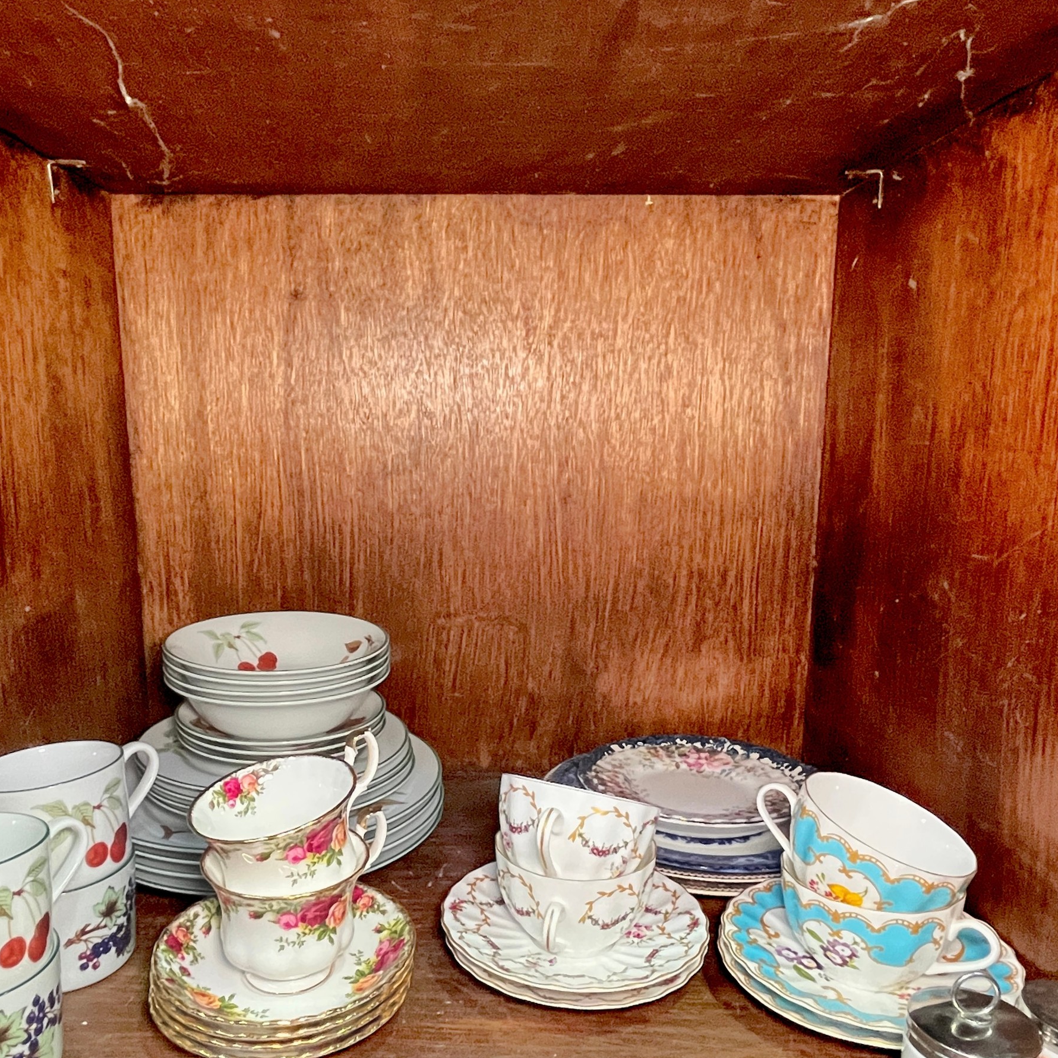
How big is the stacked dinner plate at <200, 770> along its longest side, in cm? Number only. 19.9
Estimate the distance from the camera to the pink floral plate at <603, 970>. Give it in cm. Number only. 60.5
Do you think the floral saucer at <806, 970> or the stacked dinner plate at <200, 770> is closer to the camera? floral saucer
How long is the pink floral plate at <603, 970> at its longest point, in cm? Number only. 14.5
